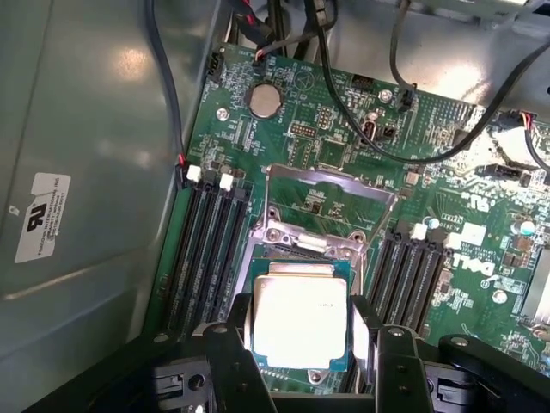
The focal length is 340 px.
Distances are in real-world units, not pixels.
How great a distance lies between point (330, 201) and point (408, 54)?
110mm

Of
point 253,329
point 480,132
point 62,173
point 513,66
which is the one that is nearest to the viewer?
point 62,173

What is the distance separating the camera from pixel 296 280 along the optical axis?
5.65 inches

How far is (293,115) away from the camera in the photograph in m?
0.213

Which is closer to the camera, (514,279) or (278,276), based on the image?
(278,276)

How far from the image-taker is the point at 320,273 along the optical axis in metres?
0.149

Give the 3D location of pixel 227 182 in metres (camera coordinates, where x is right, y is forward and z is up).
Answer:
(-0.028, 0.199, 0.016)

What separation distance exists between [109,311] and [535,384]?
0.185 meters

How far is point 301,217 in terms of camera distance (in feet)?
0.708

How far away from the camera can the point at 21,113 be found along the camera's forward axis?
0.314 feet

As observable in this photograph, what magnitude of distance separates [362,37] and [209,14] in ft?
0.324

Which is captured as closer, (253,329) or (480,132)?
(253,329)

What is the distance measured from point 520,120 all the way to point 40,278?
244mm

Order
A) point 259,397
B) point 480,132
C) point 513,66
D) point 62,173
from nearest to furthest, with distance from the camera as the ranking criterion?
1. point 259,397
2. point 62,173
3. point 480,132
4. point 513,66

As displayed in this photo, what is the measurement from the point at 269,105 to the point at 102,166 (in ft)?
0.354

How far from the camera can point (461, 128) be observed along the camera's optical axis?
0.204m

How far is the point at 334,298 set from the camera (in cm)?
14.1

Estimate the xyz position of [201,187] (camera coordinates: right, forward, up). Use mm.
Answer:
(-46, 212, 15)

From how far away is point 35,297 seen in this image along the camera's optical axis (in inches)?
4.83

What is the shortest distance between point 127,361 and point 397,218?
0.171 metres

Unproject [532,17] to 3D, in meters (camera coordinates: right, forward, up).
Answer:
(0.158, 0.206, 0.118)

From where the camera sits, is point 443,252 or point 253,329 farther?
point 443,252

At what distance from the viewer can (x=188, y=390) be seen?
9.8 centimetres
